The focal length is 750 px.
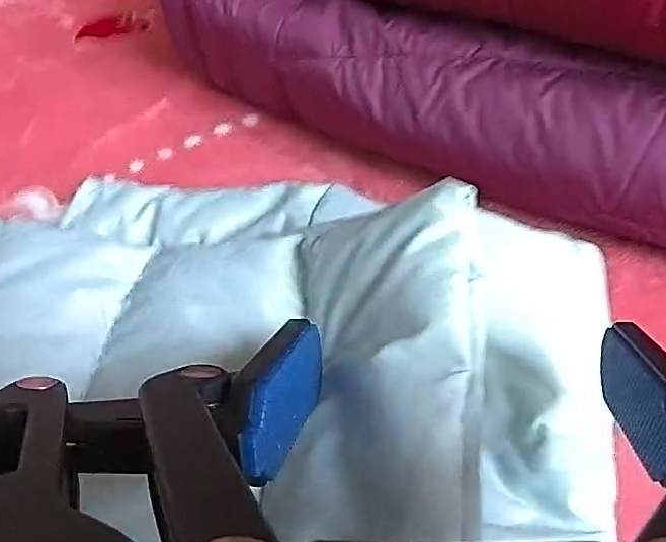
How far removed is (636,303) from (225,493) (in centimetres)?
23.4

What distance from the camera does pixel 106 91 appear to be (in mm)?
436

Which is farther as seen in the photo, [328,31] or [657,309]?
[328,31]

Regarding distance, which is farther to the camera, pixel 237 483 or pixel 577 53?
pixel 577 53

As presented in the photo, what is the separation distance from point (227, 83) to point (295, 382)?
30.0 cm

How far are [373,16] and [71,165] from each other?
177 millimetres

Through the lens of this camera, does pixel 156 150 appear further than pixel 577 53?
Yes

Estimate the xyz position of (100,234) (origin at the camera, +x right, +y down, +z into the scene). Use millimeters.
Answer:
(-79, -11, 243)

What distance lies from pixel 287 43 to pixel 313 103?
0.032 metres

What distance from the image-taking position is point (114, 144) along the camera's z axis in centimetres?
38.6

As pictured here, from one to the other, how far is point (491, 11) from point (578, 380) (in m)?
0.177

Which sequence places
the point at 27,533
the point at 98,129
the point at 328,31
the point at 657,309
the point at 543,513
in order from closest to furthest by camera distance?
the point at 27,533 < the point at 543,513 < the point at 657,309 < the point at 328,31 < the point at 98,129

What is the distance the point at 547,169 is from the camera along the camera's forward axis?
0.285m

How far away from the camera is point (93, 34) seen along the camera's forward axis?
1.699 ft

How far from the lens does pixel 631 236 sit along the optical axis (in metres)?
0.284

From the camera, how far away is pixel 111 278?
218 mm

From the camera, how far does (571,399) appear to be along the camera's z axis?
6.28 inches

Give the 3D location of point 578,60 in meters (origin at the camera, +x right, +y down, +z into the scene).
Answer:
(0.097, -0.084, 0.274)

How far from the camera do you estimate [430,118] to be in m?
0.307

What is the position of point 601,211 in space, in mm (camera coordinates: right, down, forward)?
(107, -23, 280)

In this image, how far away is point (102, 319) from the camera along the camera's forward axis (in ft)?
0.678

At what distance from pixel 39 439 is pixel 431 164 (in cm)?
25.8

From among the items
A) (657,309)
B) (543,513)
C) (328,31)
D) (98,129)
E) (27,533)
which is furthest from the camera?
(98,129)
